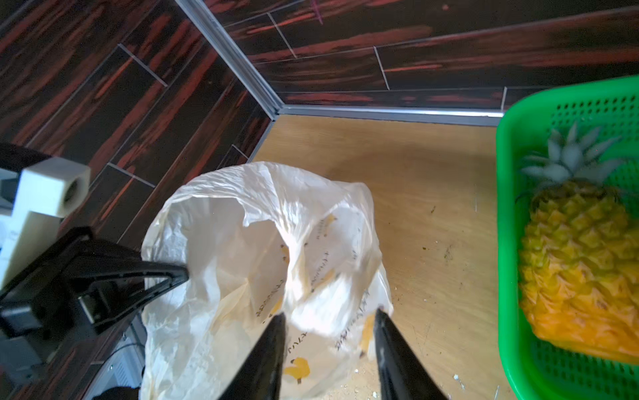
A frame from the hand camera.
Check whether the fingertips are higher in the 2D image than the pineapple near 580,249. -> no
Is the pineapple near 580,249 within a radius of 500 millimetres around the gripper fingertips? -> yes
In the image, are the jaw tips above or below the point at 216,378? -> above
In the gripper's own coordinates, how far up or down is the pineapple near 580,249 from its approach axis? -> 50 millimetres down
